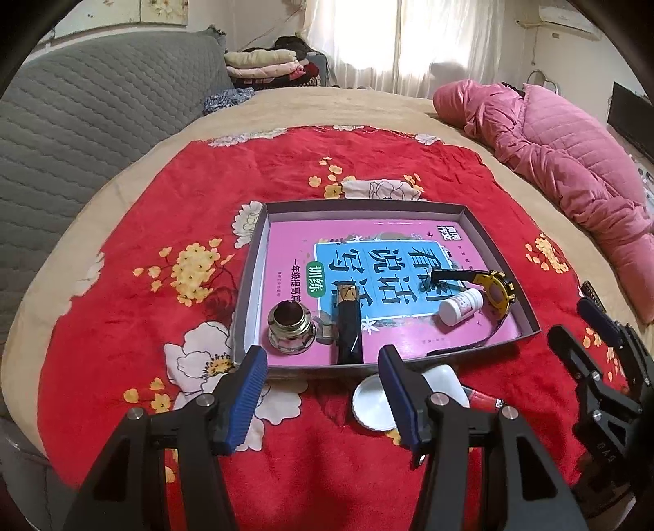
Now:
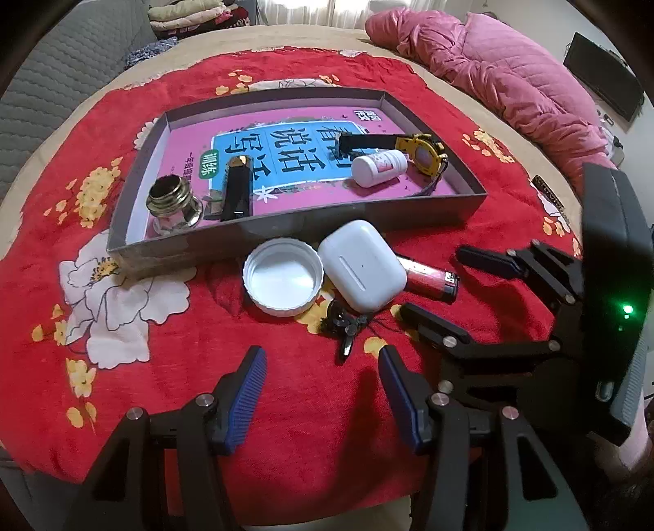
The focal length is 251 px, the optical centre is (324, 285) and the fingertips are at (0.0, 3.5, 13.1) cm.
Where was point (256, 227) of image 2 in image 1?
[368, 369]
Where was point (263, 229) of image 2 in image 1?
[371, 369]
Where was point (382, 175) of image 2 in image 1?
[463, 317]
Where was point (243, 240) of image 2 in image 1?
[356, 376]
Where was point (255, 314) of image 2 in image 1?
[356, 427]
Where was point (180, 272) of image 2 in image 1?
[293, 384]
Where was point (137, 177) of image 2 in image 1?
[248, 282]
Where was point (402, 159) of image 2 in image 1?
[479, 299]
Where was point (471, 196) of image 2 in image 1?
[530, 335]
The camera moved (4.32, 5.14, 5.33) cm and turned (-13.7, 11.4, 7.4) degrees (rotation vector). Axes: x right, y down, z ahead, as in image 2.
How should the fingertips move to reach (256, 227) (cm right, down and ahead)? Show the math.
In image 1: (368, 369)
Lens distortion: too large to triangulate
Estimated depth ≈ 14.5 cm
Right of the camera ≈ -4.1 cm
Down from the camera ≈ -3.5 cm
From the fingertips = (right, down, depth) − fingertips = (-4.1, -3.5, 14.5) − (0.0, 3.5, 13.1) = (-4.1, -7.0, 1.4) cm
Would closing now pinch that exact spot? no
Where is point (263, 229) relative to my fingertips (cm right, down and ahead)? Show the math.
In image 1: (371, 369)
Lens distortion: too large to triangulate
Estimated depth ≈ 15.0 cm
Right of the camera ≈ -3.8 cm
Down from the camera ≈ -3.5 cm
From the fingertips = (right, down, depth) − fingertips = (-3.8, -3.5, 15.0) − (0.0, 3.5, 13.1) = (-3.8, -7.0, 1.9) cm
Would closing now pinch that exact spot? no
